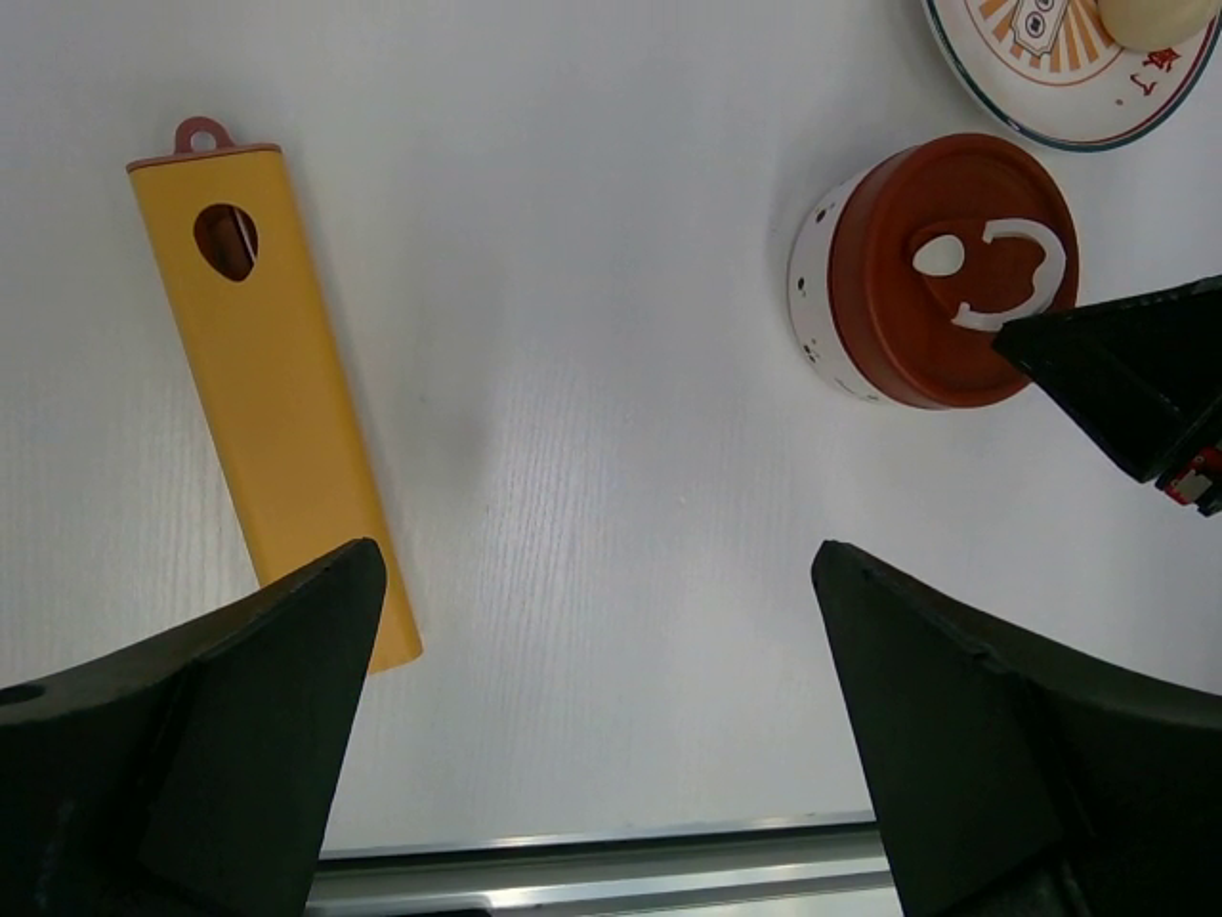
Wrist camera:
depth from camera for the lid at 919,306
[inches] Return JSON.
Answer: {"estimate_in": 11.9}
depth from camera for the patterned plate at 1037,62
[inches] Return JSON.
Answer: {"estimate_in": 14.9}
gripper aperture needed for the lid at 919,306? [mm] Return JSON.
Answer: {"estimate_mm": 109}
